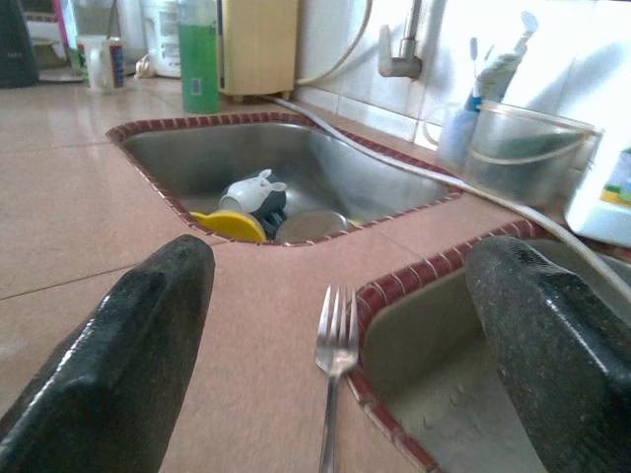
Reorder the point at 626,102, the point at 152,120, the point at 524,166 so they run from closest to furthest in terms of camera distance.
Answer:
the point at 626,102 < the point at 524,166 < the point at 152,120

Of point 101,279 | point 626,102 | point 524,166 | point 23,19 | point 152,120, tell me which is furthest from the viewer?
point 23,19

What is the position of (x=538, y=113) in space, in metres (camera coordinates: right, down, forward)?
(0.240, -0.124, 0.424)

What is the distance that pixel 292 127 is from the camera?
68.7 centimetres

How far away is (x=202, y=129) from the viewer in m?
0.629

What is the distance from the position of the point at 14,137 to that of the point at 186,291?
535mm

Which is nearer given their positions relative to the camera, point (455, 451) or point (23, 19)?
point (455, 451)

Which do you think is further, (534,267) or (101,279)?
(101,279)

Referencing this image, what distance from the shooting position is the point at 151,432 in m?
0.065

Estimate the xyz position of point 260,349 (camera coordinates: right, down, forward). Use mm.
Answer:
(-29, 64, 212)

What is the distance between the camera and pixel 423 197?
504 mm

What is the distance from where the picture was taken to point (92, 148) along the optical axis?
0.463m

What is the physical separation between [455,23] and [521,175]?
255mm

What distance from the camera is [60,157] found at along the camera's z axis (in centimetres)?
43.0

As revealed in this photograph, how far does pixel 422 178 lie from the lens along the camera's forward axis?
1.661ft

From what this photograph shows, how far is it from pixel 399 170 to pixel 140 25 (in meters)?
0.761

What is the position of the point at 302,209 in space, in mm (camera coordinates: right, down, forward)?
(-22, -35, 683)

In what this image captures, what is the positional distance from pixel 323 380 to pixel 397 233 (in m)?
0.180

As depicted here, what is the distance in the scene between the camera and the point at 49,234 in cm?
29.3

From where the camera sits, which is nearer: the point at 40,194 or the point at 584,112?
the point at 40,194

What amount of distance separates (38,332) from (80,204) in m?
0.159

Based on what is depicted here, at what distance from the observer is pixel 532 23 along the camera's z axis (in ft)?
1.277
